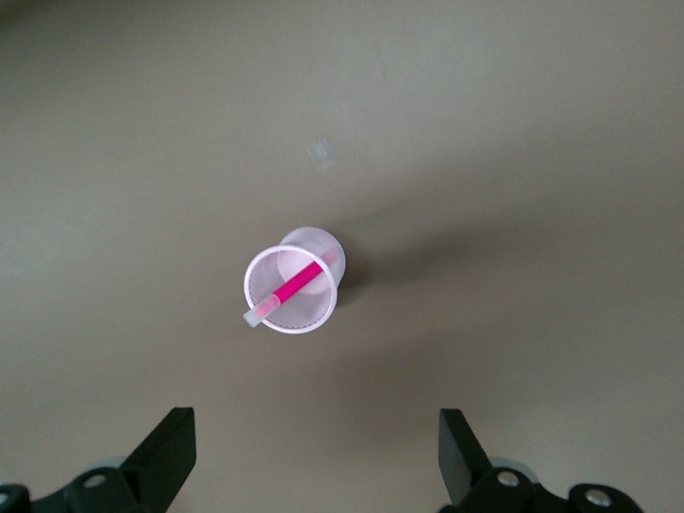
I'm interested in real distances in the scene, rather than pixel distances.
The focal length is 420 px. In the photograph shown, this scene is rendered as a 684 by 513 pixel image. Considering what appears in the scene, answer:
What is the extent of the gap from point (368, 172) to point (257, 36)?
0.568 feet

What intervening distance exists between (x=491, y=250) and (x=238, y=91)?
0.317 metres

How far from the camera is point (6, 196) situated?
49.7cm

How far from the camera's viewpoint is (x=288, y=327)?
16.65 inches

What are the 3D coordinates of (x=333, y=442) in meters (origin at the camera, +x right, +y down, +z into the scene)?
(-0.015, 0.245, 0.557)

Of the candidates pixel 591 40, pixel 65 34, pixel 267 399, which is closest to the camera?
pixel 591 40

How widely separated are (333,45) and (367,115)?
74mm

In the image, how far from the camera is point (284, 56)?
411 mm

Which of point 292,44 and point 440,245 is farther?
point 440,245

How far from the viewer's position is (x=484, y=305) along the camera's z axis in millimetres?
471

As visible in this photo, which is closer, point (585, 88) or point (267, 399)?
point (585, 88)

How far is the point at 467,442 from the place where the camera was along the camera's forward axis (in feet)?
0.403

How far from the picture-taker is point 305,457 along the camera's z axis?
571 millimetres

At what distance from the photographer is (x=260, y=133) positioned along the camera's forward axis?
1.434 ft

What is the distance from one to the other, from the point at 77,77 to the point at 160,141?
108 mm

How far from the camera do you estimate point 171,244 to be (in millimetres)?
491

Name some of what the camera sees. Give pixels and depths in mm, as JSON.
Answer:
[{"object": "pale pink translucent plastic cup", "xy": [291, 289], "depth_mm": 401}]

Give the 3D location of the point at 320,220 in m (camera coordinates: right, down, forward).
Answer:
(-0.028, -0.045, 0.460)
